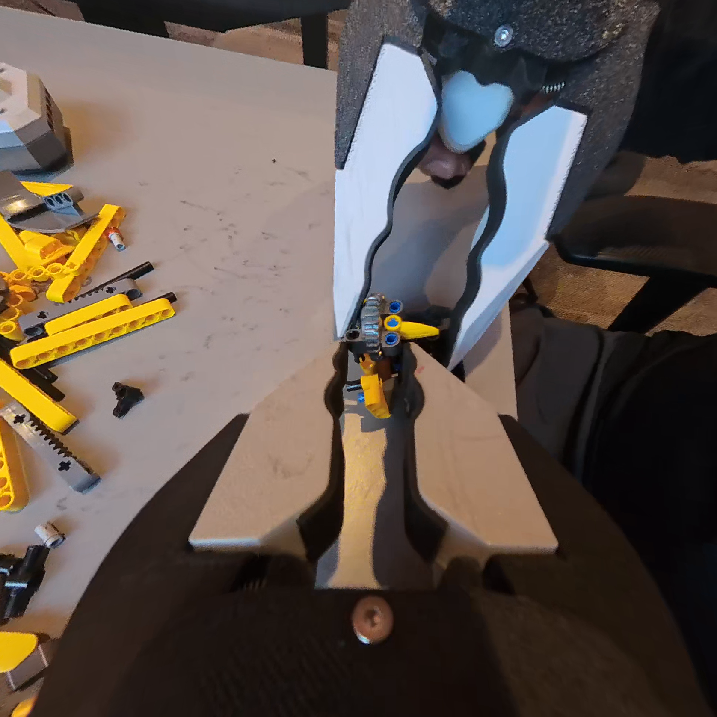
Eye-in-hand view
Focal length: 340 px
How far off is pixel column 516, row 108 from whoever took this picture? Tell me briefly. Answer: It's 140 millimetres away.
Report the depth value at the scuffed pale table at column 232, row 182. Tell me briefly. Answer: Looks like 252 millimetres.
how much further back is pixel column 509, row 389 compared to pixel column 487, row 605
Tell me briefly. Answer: Around 144 millimetres deeper.
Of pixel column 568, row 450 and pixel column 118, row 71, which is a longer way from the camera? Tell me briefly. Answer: Pixel column 118, row 71.
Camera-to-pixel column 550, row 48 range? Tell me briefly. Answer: 112 millimetres, roughly.
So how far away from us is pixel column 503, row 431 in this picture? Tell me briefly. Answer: About 85 millimetres.
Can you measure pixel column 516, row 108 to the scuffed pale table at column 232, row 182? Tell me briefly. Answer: That's roughly 187 millimetres.
